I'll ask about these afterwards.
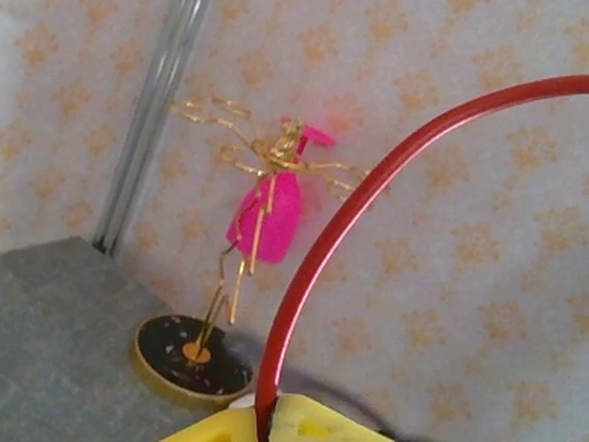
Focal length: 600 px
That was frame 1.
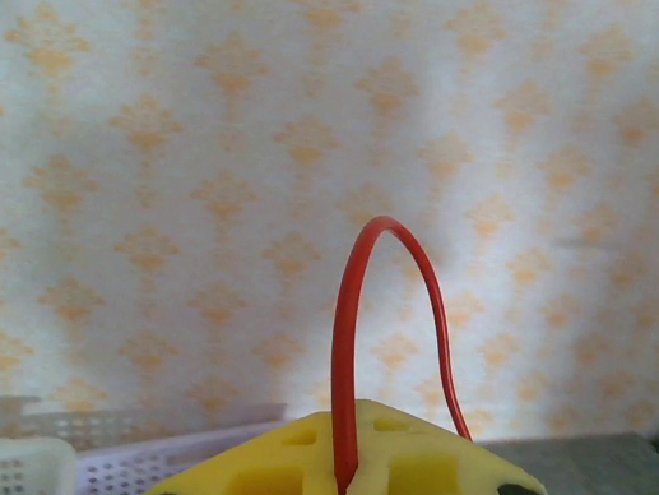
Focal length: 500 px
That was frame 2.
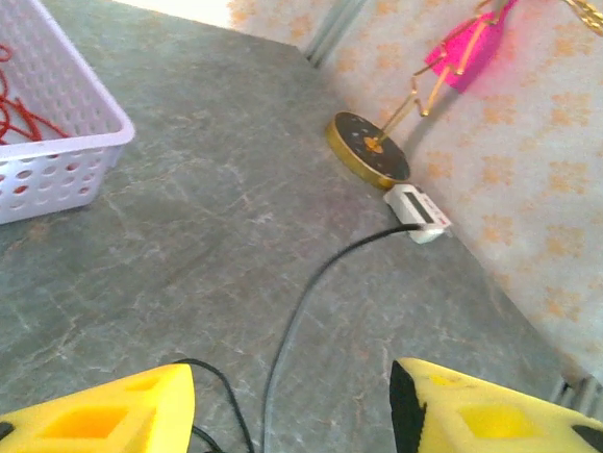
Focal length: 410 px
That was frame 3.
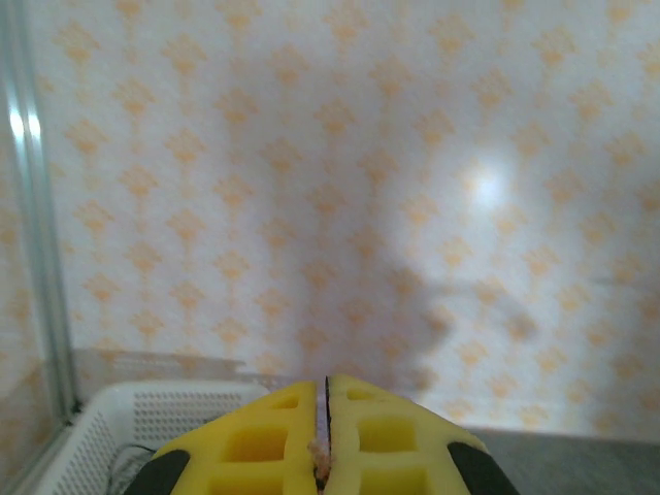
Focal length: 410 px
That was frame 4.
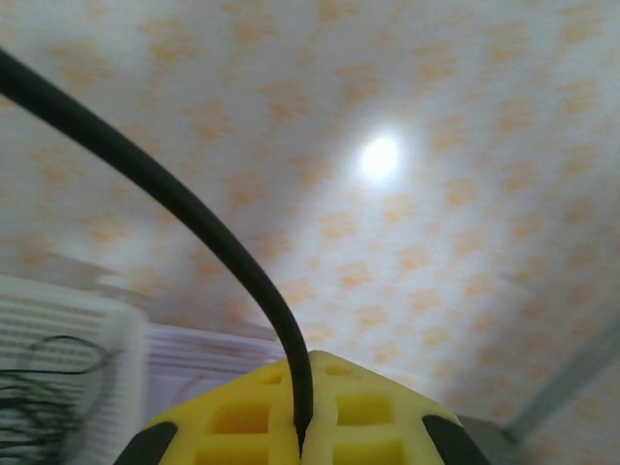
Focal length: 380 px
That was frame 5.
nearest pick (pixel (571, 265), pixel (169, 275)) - Pixel (169, 275)
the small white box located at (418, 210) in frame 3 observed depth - 57.2 cm
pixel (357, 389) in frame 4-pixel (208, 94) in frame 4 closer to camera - Pixel (357, 389) in frame 4
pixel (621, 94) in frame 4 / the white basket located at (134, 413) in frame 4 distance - 85.8 cm
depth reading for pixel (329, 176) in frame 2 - 49.5 cm
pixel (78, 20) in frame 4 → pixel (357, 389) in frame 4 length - 65.0 cm
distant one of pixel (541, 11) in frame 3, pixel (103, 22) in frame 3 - Pixel (541, 11) in frame 3
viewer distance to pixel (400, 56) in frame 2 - 45.3 cm
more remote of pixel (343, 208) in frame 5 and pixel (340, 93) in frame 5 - Pixel (343, 208) in frame 5
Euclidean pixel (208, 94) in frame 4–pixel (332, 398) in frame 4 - 56.8 cm
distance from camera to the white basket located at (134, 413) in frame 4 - 63.1 cm
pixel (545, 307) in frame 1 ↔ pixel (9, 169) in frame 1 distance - 65.4 cm
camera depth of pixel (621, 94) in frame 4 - 56.1 cm
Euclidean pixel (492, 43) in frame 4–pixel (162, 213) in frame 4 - 53.4 cm
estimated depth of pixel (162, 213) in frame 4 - 62.8 cm
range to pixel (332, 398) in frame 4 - 8.1 cm
